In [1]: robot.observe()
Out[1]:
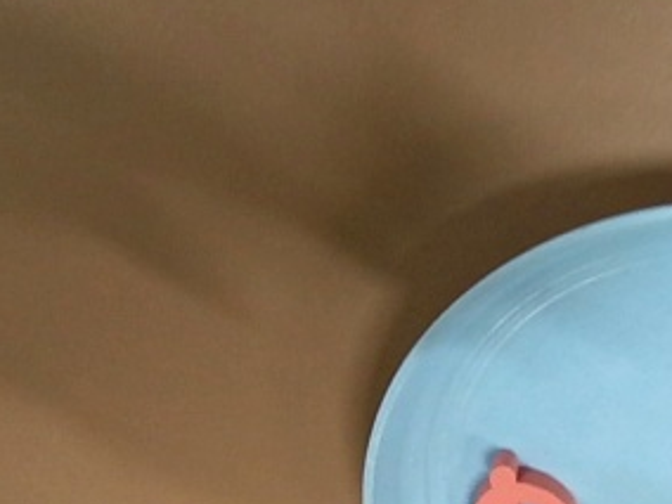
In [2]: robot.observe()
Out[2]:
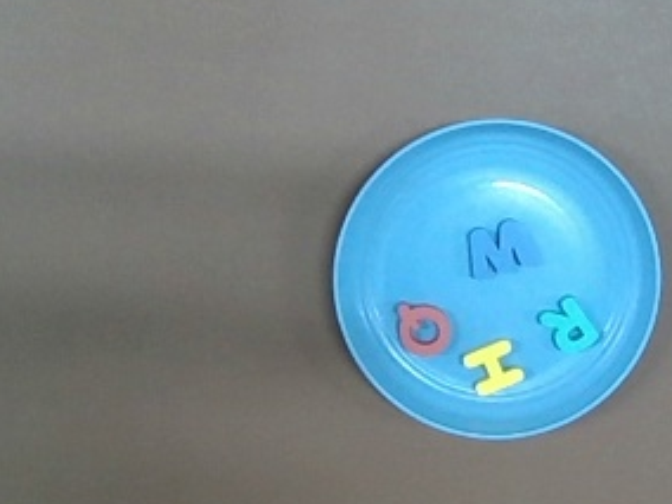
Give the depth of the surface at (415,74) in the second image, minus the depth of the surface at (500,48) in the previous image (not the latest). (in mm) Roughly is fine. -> 327 millimeters.
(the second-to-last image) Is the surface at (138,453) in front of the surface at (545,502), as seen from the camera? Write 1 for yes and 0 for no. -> 0
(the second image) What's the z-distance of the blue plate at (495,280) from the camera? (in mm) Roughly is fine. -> About 560 millimeters.
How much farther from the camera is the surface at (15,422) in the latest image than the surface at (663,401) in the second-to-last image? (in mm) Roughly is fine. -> 381 millimeters.
